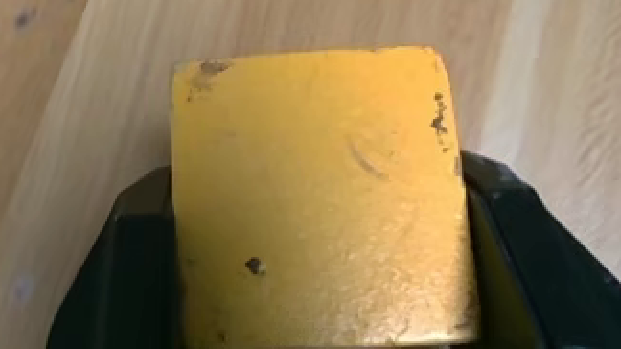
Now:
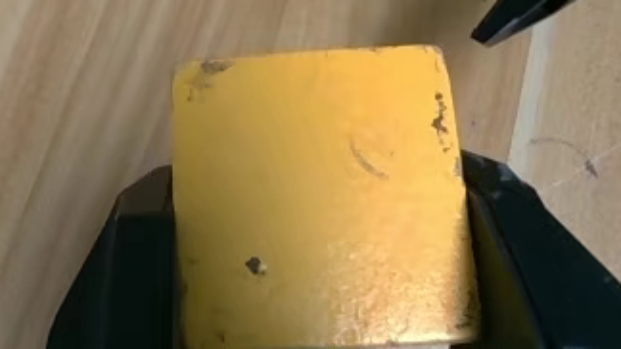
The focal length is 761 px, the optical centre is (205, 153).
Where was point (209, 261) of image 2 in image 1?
moved
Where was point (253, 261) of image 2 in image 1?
moved
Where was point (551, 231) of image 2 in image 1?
on the gripper
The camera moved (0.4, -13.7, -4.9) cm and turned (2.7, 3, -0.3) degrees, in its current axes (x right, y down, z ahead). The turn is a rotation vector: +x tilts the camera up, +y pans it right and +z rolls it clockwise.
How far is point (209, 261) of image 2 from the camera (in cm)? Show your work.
In image 1: it moved, so can't triangulate
Depth ~ 10.5 cm
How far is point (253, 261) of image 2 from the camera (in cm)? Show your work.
In image 1: it moved, so can't triangulate
Depth ~ 10.4 cm
